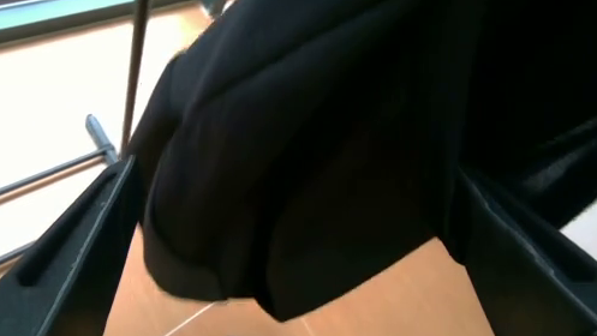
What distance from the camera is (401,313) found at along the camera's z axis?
49.13 inches

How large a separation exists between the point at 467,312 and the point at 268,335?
0.722 meters

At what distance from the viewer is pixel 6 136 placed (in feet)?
3.135

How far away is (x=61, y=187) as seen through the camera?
96.1cm

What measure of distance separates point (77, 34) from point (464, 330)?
5.148 feet

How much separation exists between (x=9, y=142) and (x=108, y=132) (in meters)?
0.249

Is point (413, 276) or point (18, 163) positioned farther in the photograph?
point (413, 276)

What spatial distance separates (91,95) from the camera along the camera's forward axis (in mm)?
1104

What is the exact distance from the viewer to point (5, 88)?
1005 mm

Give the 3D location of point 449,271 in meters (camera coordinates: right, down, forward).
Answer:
(0.525, 0.365, 1.402)

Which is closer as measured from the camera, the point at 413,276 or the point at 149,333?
the point at 149,333

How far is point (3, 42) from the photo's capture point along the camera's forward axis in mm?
1056

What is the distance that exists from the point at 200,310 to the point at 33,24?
948mm

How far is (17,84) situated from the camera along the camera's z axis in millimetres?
1024

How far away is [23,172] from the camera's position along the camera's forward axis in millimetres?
936

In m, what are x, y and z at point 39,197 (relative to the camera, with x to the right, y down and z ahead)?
(-0.660, 0.074, 0.927)

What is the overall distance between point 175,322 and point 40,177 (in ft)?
1.686

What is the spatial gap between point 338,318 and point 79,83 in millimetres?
1034

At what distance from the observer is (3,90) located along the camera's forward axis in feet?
3.279

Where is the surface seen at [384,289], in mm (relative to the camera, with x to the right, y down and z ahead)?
(273, 391, 1262)
